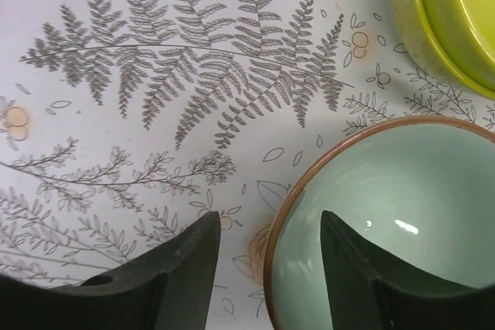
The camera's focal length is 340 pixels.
What's the distance to the lime green bowl @ (x=423, y=45) from the camera position? 139 mm.
The lime green bowl @ (x=423, y=45) sideways from the fingers: how far? Right by 64 mm.
